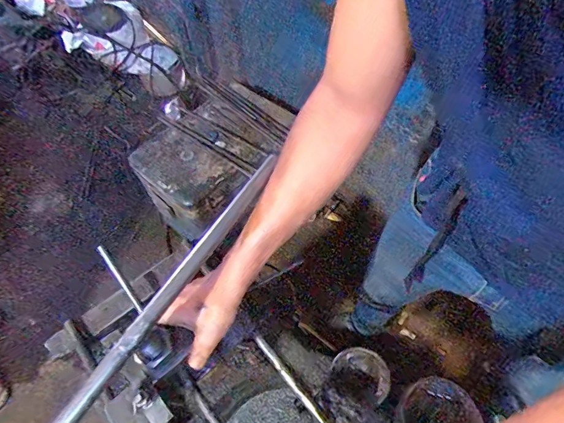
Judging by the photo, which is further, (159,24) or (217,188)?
(159,24)

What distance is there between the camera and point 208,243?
1.346 feet

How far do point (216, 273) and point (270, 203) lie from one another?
0.107 m

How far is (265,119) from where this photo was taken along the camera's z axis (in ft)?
4.236

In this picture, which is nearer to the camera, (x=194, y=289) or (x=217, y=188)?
(x=194, y=289)

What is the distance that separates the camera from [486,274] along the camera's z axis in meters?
0.521

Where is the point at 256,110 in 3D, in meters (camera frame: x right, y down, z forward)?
(-0.087, -0.346, 1.297)

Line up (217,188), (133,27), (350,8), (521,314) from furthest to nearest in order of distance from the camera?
1. (133,27)
2. (217,188)
3. (521,314)
4. (350,8)

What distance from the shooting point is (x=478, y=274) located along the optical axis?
0.530 meters

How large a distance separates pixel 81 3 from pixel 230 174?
1896 mm

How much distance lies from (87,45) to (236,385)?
1826 millimetres

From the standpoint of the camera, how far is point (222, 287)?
1.395ft

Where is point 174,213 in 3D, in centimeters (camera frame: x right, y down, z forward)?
(-36.8, 0.7, 130.0)

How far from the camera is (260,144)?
1.269 metres

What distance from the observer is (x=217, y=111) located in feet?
4.206

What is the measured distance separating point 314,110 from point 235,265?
19.0cm

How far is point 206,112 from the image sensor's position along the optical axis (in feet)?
4.149

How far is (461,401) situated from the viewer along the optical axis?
1.746 ft

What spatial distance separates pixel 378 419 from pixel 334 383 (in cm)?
7.7

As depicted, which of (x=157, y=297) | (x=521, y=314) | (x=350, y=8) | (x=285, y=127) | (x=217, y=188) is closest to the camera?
(x=350, y=8)

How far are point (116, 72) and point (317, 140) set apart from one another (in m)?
1.831

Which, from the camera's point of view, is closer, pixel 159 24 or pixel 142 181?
pixel 142 181

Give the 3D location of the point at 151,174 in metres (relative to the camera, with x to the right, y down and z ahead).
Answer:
(-0.396, -0.113, 1.156)
